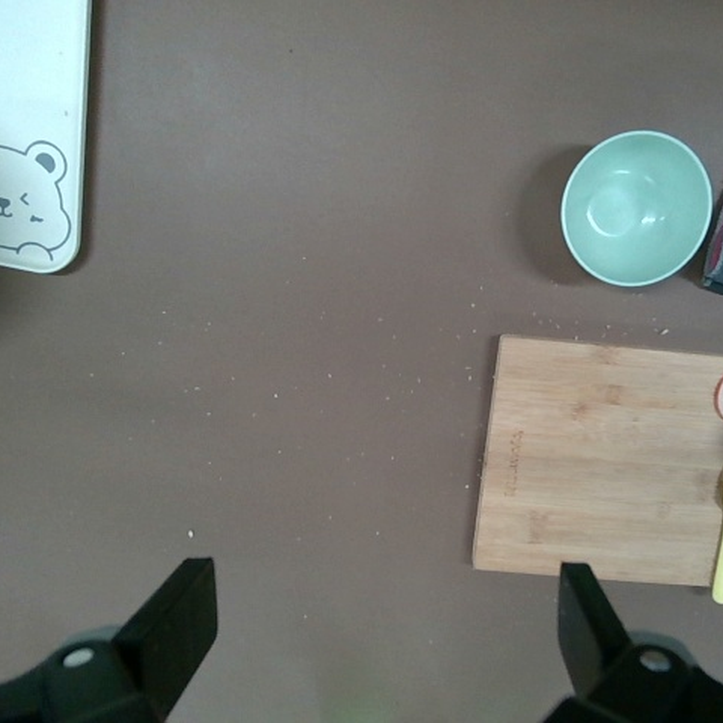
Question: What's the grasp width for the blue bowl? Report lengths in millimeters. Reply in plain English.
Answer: Best guess: 115 millimeters.

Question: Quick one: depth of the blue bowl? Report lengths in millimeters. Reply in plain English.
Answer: The depth is 493 millimeters.

